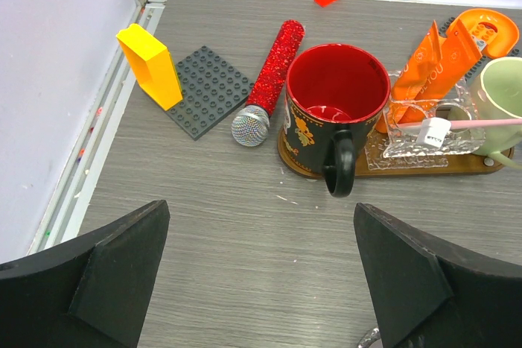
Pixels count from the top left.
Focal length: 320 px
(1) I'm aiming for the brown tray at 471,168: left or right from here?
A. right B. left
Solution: A
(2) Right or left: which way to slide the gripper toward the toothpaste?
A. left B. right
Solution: B
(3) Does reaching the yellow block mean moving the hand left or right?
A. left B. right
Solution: A
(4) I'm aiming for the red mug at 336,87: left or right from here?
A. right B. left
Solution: A
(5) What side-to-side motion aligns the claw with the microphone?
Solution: 1.1 centimetres to the right.
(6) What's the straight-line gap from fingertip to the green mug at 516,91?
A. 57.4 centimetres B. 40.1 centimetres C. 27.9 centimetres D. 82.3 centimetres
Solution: B
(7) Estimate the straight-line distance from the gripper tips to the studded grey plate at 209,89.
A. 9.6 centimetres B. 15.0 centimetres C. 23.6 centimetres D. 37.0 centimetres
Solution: D
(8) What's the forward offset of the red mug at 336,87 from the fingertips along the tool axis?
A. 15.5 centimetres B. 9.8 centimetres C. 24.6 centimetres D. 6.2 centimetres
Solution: C
